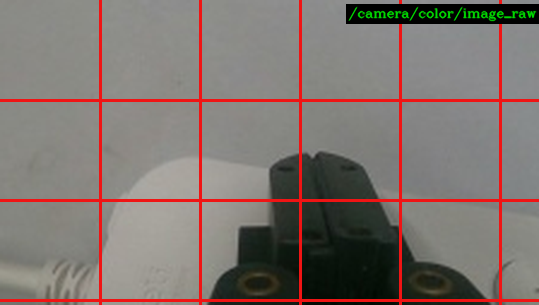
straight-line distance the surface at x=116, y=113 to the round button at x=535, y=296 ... 0.123m
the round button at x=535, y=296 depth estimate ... 0.103m
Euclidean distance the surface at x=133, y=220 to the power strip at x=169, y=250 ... 0.011m
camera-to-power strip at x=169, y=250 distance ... 0.111m
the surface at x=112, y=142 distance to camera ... 0.157m
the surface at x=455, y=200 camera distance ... 0.145m
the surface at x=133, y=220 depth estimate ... 0.114m
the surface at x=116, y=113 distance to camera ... 0.162m
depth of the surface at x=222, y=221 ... 0.114m
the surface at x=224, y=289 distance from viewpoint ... 0.072m
